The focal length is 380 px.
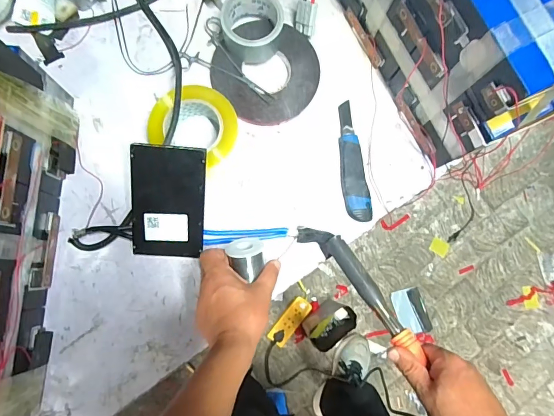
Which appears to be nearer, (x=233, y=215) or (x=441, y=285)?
(x=233, y=215)

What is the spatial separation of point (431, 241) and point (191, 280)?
1.026 meters

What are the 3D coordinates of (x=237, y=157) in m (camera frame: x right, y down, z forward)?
(-0.063, -0.080, 0.601)

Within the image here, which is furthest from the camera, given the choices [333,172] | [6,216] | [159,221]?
[333,172]

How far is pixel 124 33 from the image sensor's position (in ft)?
2.027

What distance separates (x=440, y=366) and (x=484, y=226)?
3.610ft

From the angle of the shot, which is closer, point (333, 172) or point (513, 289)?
point (333, 172)

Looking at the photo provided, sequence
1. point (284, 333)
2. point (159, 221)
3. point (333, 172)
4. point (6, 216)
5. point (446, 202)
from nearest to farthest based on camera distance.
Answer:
1. point (6, 216)
2. point (159, 221)
3. point (333, 172)
4. point (284, 333)
5. point (446, 202)

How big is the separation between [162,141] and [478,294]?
1218 millimetres

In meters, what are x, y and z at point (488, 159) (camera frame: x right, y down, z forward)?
(0.780, -0.178, 1.405)

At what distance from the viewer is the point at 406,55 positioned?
55.3 cm

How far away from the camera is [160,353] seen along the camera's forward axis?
0.555 meters

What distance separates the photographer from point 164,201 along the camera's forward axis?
53.9cm

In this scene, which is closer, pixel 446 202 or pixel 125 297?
pixel 125 297

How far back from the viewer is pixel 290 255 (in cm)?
57.8

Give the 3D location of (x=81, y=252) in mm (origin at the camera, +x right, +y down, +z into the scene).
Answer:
(-292, 67, 569)

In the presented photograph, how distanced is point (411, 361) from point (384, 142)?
13.20 inches

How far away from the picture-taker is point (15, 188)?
1.521 ft

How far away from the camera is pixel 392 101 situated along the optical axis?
620 millimetres

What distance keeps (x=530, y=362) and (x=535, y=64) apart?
4.161ft

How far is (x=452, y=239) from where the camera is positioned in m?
1.353

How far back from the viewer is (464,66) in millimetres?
461

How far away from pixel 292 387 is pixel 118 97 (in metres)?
1.036
